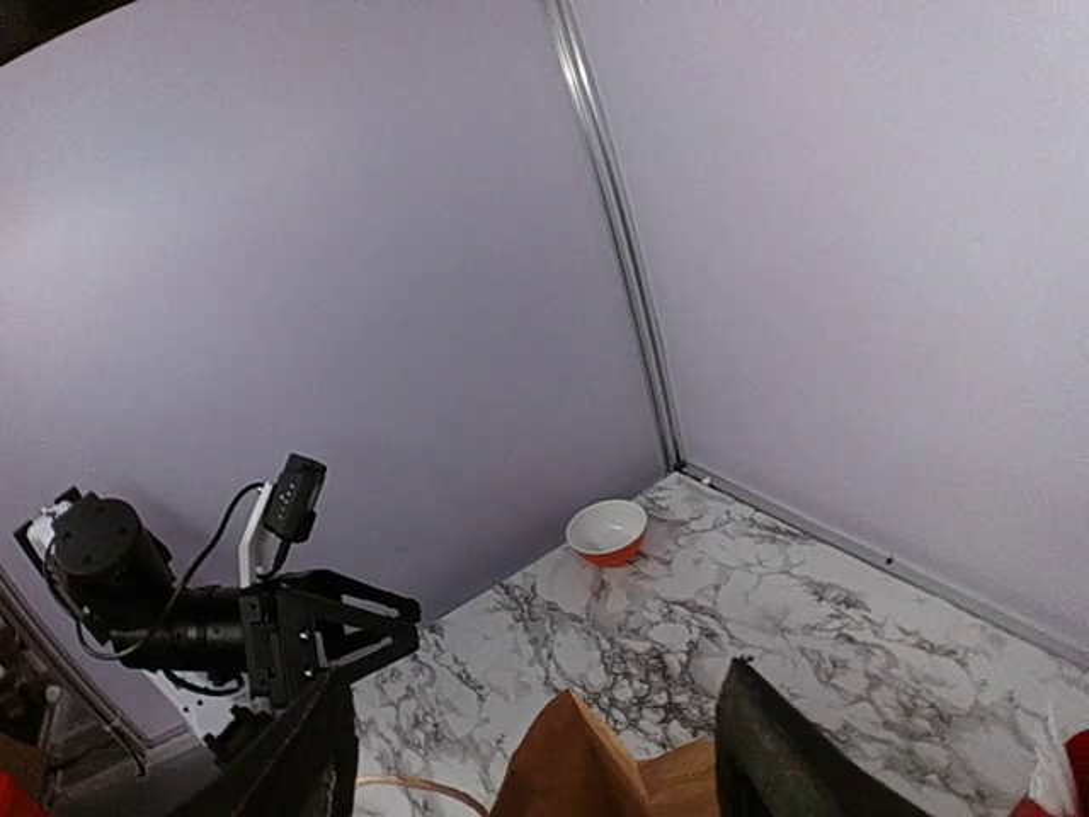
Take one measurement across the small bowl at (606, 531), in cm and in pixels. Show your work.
Actual size ~ 11.1 cm
Opposite edges: (567, 533), (644, 533)
Size in pixels = 644 - 567 = 77 px
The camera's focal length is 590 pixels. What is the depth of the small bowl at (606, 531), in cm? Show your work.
Depth = focal length * actual size / size in pixels = 590 * 11.1 / 77 = 85.1 cm
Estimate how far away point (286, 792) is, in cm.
6.1
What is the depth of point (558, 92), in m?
0.783
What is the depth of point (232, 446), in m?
0.687
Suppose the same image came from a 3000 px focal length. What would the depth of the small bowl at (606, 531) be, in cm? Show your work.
Depth = focal length * actual size / size in pixels = 3000 * 11.1 / 77 = 432.5 cm
